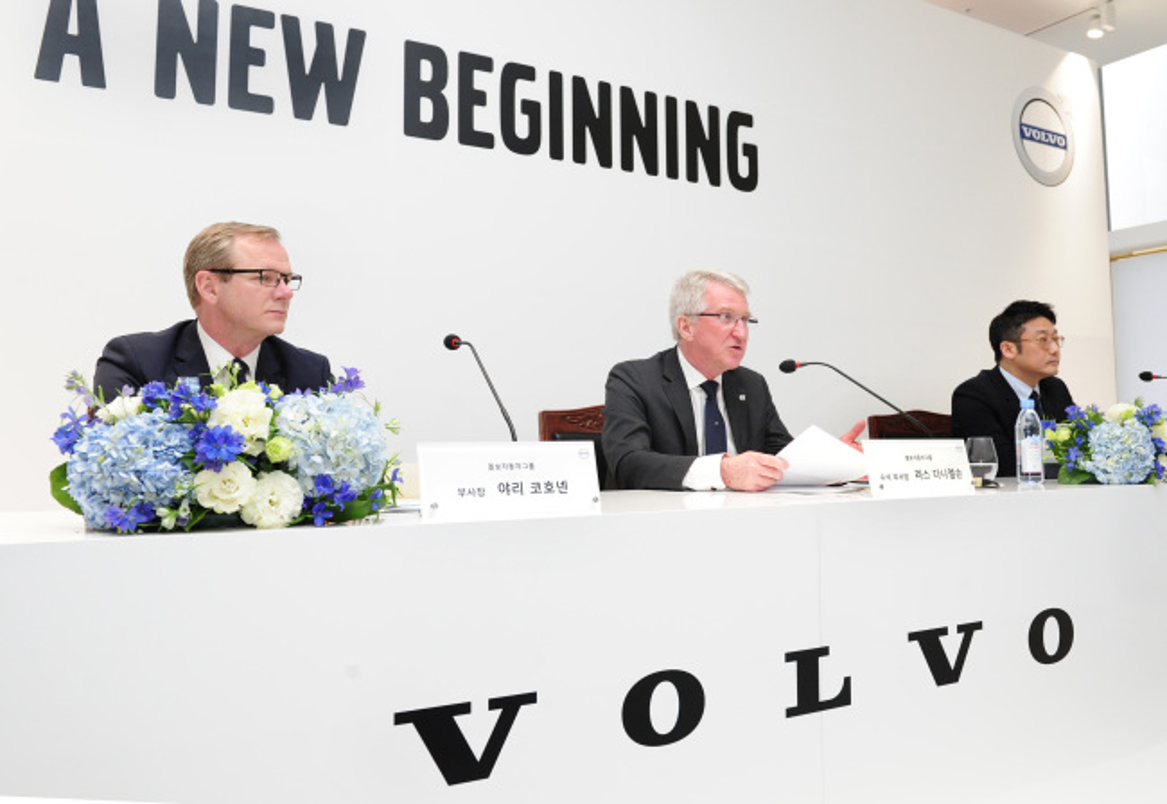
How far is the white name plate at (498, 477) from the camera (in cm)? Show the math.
Edge pixels: (418, 484), (598, 478)
Physical span ≈ 23.9 cm
Span in pixels = √((598 − 418)² + (484 − 478)²) = 180 px
Focal length ≈ 940 px
Depth = focal length × physical span / span in pixels = 940 × 23.9 / 180 = 124.8 cm
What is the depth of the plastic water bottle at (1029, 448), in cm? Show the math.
Edge pixels: (1029, 398), (1029, 487)
Physical span ≈ 20.5 cm
Span in pixels = 487 − 398 = 89 px
Depth = focal length × physical span / span in pixels = 940 × 20.5 / 89 = 216.5 cm
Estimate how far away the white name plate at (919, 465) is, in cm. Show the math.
Edge pixels: (867, 470), (970, 466)
Physical span ≈ 18.3 cm
Span in pixels = √((970 − 867)² + (470 − 466)²) = 103 px
Depth = focal length × physical span / span in pixels = 940 × 18.3 / 103 = 167.0 cm
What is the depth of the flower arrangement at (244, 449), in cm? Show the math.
Edge pixels: (54, 440), (398, 429)
Physical span ≈ 38.9 cm
Span in pixels = √((398 − 54)² + (440 − 429)²) = 344 px
Depth = focal length × physical span / span in pixels = 940 × 38.9 / 344 = 106.3 cm
